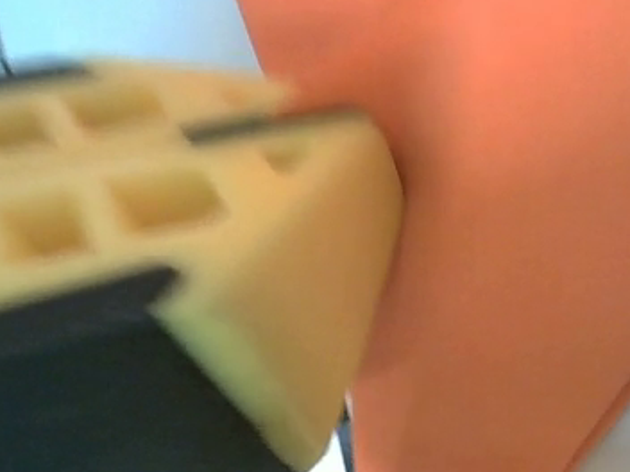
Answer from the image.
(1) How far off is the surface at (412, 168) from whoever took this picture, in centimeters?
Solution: 9.1 centimetres
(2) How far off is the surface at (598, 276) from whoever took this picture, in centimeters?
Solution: 7.5 centimetres
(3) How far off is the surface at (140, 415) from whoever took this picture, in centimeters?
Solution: 6.4 centimetres
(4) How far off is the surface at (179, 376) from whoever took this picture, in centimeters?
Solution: 6.3 centimetres
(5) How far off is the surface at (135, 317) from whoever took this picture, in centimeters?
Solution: 5.8 centimetres
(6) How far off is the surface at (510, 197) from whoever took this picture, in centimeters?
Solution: 8.1 centimetres
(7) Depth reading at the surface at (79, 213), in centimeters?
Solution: 7.1 centimetres
